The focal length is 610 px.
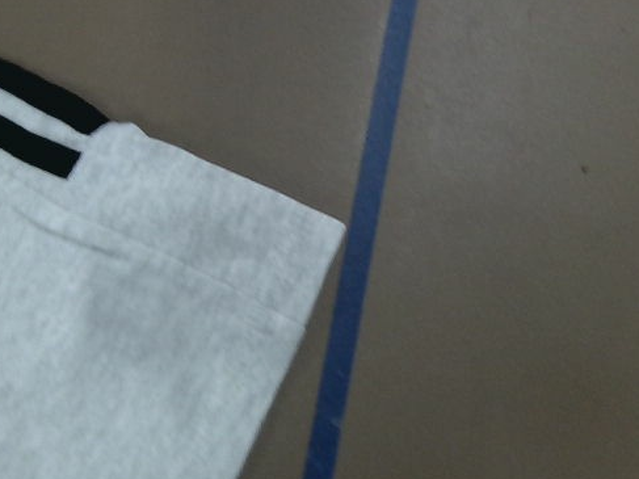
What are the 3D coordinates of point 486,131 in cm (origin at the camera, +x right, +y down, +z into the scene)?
(6.3, -4.1, 23.1)

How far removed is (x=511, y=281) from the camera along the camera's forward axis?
219 mm

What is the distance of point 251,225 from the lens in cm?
21.7

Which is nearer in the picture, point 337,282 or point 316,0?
point 337,282

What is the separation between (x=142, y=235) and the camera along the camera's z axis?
21.4 cm

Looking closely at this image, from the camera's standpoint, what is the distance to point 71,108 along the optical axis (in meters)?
0.22

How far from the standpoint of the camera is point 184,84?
0.766ft

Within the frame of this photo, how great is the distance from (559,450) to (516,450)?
0.57 inches

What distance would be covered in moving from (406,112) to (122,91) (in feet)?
0.36

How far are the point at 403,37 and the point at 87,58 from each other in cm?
12.5

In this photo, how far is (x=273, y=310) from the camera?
0.21 meters

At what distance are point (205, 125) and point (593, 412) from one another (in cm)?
17.1

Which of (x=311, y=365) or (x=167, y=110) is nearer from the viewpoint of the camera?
(x=311, y=365)

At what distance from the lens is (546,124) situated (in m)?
0.23

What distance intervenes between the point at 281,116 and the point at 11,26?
0.12 meters

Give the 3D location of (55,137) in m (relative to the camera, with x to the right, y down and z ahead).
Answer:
(-0.099, -0.038, 0.223)

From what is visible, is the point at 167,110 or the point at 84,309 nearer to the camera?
the point at 84,309

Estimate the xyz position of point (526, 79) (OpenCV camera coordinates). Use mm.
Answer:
(80, -62, 236)

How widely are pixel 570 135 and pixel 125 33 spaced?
0.18m

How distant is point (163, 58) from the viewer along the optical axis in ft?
0.77

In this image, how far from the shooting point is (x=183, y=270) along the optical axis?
21.2 centimetres
